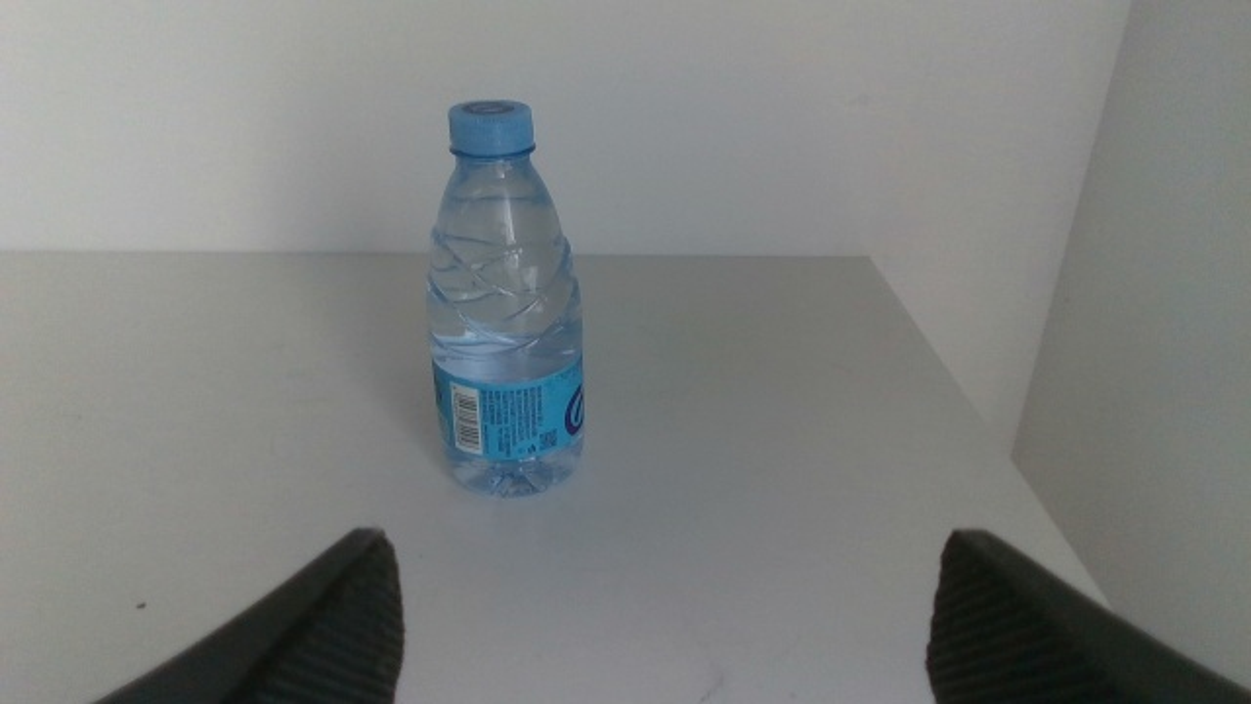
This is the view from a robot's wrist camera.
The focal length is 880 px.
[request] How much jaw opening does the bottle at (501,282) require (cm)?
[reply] About 6cm.
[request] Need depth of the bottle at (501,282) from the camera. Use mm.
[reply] It's about 352mm away.
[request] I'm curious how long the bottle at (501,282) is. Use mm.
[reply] Maybe 167mm.
